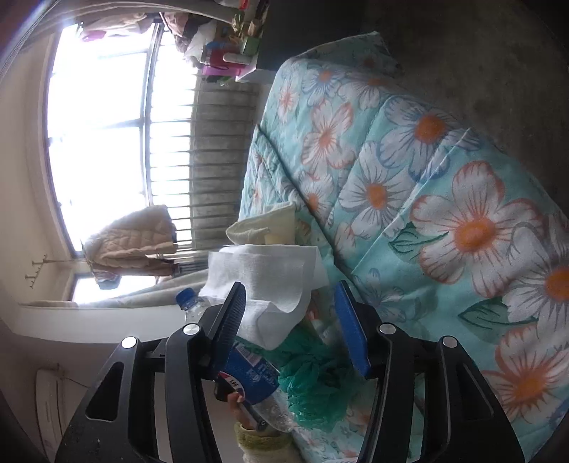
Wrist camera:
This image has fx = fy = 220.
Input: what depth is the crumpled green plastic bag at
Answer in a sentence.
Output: Its depth is about 5.5 inches.
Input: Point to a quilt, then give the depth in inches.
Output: 444,199, 3.7 inches
